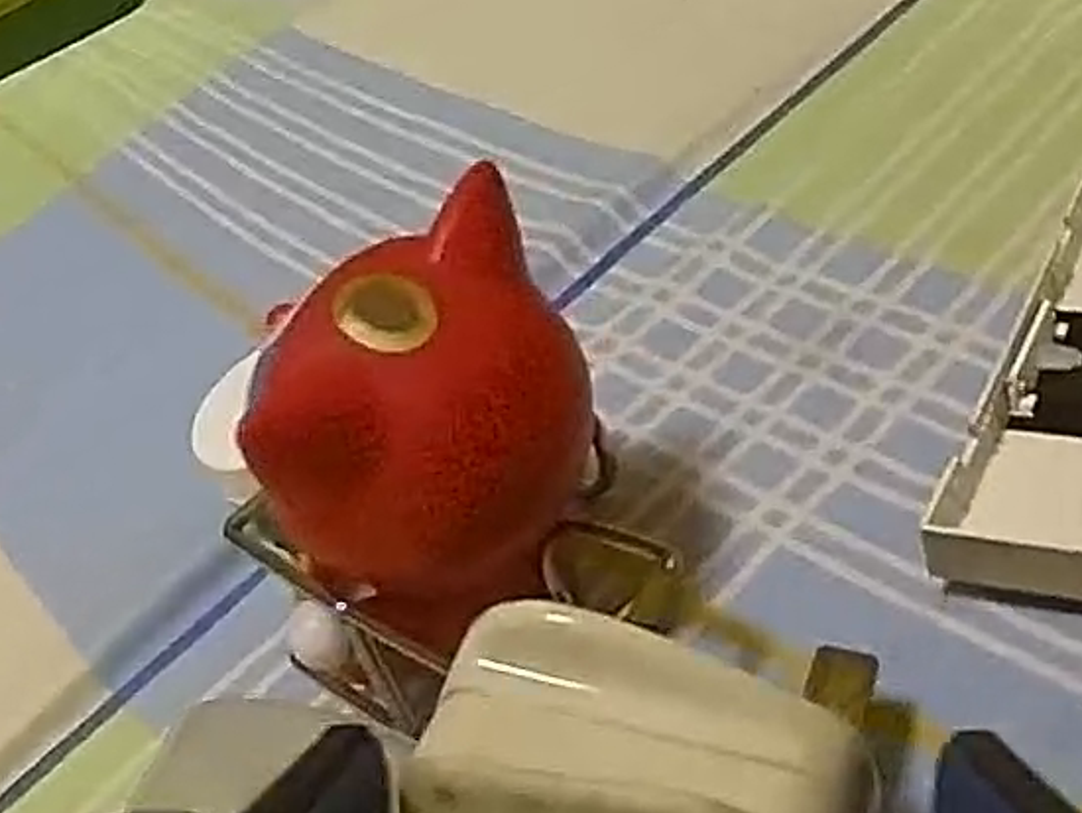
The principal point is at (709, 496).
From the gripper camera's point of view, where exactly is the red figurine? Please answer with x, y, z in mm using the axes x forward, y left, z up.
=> [171, 29, -3]
